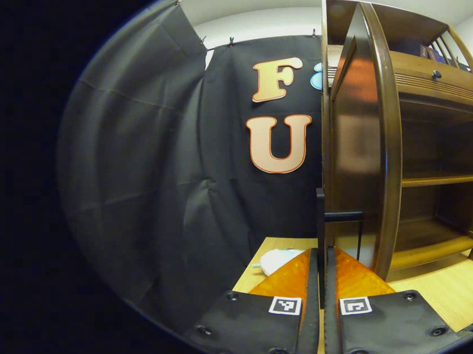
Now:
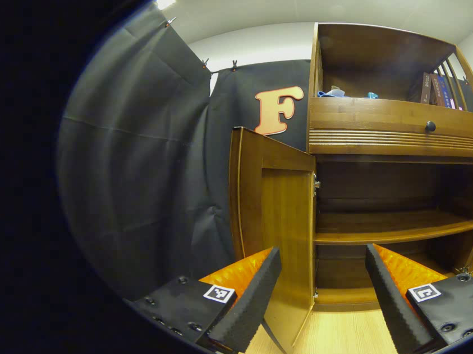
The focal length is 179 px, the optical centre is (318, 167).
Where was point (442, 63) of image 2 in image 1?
[437, 39]
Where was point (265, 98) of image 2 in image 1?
[263, 68]
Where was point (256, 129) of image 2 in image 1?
[254, 95]
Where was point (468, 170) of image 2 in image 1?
[469, 129]
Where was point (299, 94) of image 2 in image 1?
[298, 64]
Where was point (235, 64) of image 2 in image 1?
[232, 40]
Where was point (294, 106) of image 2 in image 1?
[293, 74]
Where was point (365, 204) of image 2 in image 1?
hidden
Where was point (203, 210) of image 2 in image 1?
[196, 184]
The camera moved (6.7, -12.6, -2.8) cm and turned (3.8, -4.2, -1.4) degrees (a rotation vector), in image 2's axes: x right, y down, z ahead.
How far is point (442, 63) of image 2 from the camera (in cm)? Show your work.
Same point in image 1: (437, 39)
Lens distortion: too large to triangulate
Depth by eye: about 53.0 cm
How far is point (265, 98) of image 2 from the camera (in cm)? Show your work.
Same point in image 1: (263, 68)
Lens distortion: too large to triangulate
Depth by eye: about 87.5 cm
